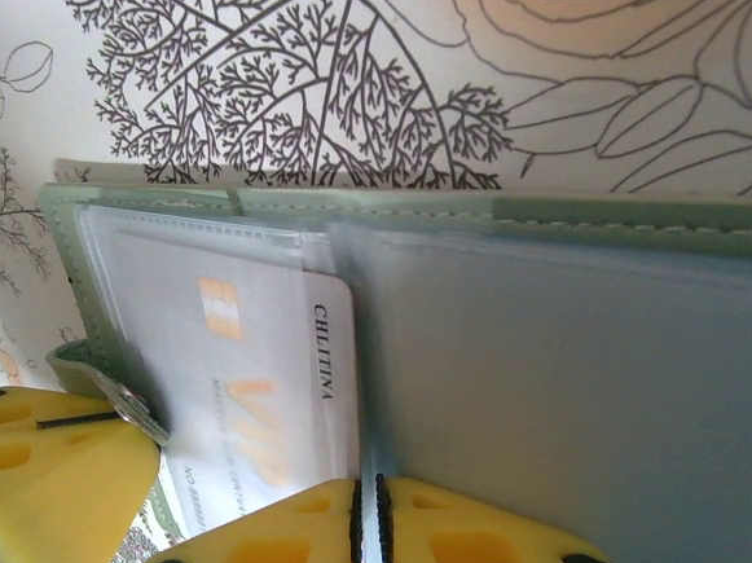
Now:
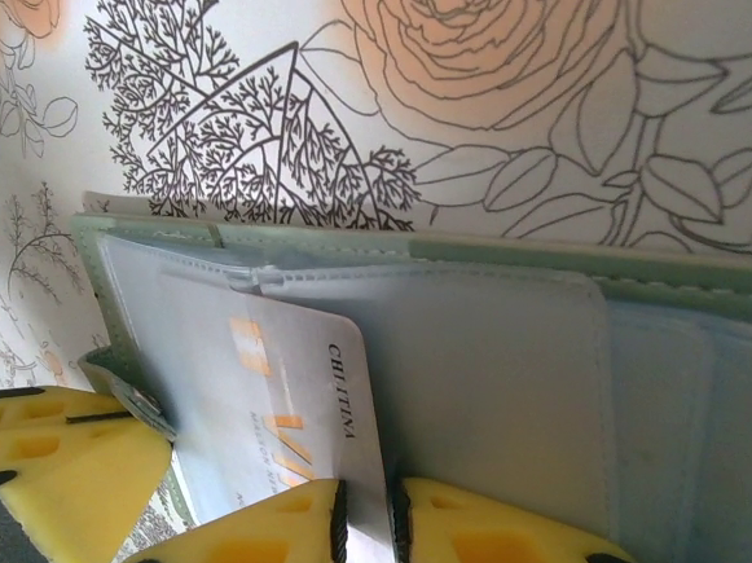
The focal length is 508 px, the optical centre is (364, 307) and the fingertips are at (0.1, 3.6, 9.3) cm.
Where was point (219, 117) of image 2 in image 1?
[246, 57]
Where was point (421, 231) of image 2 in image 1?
[507, 186]
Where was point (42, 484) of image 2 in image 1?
[12, 501]
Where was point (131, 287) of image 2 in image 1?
[119, 269]
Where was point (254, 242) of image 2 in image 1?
[284, 209]
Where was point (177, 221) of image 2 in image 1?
[183, 188]
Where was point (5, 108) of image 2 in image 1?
out of view
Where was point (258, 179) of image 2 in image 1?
[294, 131]
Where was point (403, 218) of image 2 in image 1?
[485, 170]
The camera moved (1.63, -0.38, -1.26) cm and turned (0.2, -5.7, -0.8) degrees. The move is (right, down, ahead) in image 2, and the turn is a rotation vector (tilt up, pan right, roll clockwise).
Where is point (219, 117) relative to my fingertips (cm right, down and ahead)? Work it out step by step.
In image 1: (246, 57)
Lens distortion: small
Without the rotation = (246, 57) rotated by (-0.2, 5.7, 0.8) degrees = (302, 62)
Disparity in x = 302 - 219 = 83 px
Pixels from centre = 302 - 364 = -62 px
Depth = (focal length * move right - pixels from centre * move ahead) / disparity = (508 * 1.63 - (-62) * (-1.26)) / 83 = (828.04 - 78.12) / 83 = 749.92 / 83 = 9.0 cm
Right of the camera = (x - centre x) * depth / focal length = (219 - 364) * 9.0 / 508 = -2.6 cm
Down from the camera = (y - centre y) * depth / focal length = (117 - 307) * 9.0 / 508 = -3.4 cm
Offset = (right, down, depth) - fingertips = (-2.6, -3.4, 9.0) - (0.1, 3.6, 9.3) = (-2.7, -7.0, -0.3) cm
Would closing now pinch that exact spot? no
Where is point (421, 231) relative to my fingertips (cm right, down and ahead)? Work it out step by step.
In image 1: (507, 186)
Lens distortion: small
Without the rotation = (507, 186) rotated by (-0.2, 5.7, 0.8) degrees = (565, 186)
Disparity in x = 565 - 421 = 144 px
Pixels from centre = 565 - 364 = 201 px
Depth = (focal length * move right - pixels from centre * move ahead) / disparity = (508 * 1.63 - 201 * (-1.26)) / 144 = (828.04 - (-253.26)) / 144 = 1081.3 / 144 = 7.5 cm
Right of the camera = (x - centre x) * depth / focal length = (421 - 364) * 7.5 / 508 = 0.8 cm
Down from the camera = (y - centre y) * depth / focal length = (231 - 307) * 7.5 / 508 = -1.1 cm
Offset = (right, down, depth) - fingertips = (0.8, -1.1, 7.5) - (0.1, 3.6, 9.3) = (0.7, -4.7, -1.8) cm
Would closing now pinch that exact spot? no
